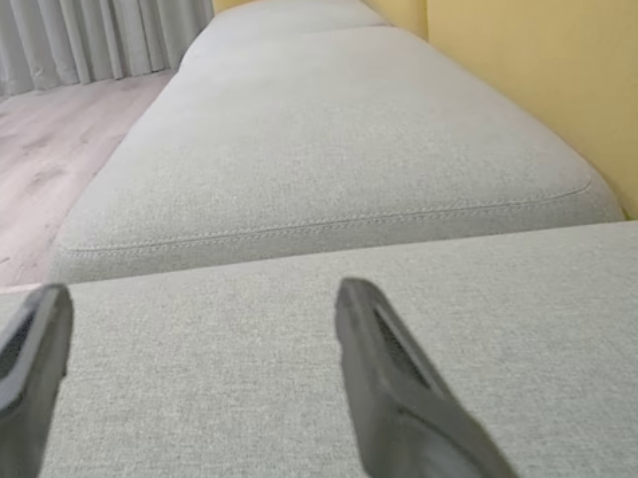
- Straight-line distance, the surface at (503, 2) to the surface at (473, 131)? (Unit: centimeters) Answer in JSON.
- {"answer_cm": 38.1}
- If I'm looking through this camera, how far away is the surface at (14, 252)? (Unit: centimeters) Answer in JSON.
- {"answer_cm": 147.2}
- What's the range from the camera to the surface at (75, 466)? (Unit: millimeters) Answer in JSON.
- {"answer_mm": 265}
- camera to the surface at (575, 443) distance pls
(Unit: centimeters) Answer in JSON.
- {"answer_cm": 27.3}
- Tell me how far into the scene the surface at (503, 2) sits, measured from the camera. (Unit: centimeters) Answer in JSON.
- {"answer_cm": 101.8}
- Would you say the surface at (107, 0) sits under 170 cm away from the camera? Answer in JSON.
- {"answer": false}
